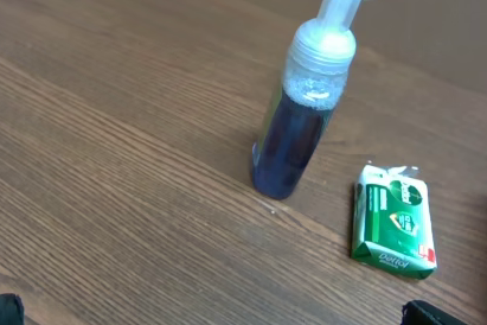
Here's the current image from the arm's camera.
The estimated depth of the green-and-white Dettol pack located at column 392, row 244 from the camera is 10.6 inches.
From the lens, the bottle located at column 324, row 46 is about 9.6 inches away.
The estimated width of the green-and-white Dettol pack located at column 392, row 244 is 2.3 inches.
